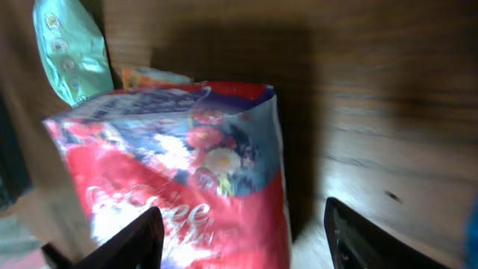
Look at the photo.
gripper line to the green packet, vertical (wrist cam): 0.058 m up
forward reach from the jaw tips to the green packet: 0.144 m
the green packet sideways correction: 0.141 m left
